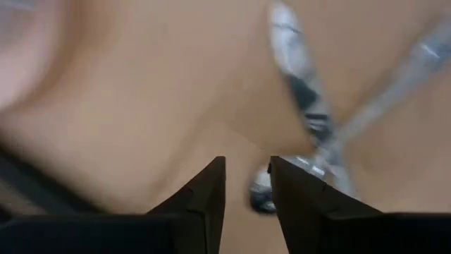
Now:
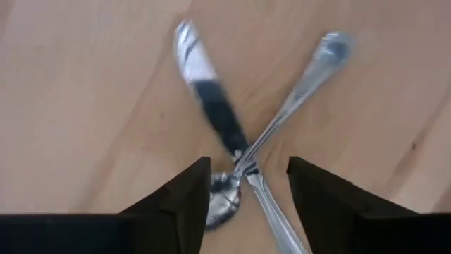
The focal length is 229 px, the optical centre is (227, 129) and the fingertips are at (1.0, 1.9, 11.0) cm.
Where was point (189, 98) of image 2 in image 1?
[277, 78]
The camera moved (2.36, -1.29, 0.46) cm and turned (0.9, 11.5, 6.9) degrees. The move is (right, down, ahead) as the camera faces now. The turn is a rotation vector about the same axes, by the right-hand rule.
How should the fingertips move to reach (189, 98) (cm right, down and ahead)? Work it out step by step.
Same point in image 1: (277, 78)
Lens distortion: small
Without the rotation = (277, 78) rotated by (-0.9, -11.5, -6.9) degrees = (224, 80)
Disparity in x = 224 − 189 = 35 px
Pixels from centre = 224 − 227 = -3 px
Depth = (focal length × move right − pixels from centre × move ahead) / disparity = (229 × 2.36 − (-3) × 0.46) / 35 = (540.44 − (-1.38)) / 35 = 541.82 / 35 = 15.5 cm
Right of the camera = (x − centre x) × depth / focal length = (189 − 227) × 15.5 / 229 = -2.6 cm
Down from the camera = (y − centre y) × depth / focal length = (98 − 129) × 15.5 / 229 = -2.1 cm
From the fingertips = (right, down, depth) − fingertips = (-2.6, -2.1, 15.5) − (1.0, 1.9, 11.0) = (-3.6, -4.0, 4.5) cm
Would the fingertips close on that exact spot? no
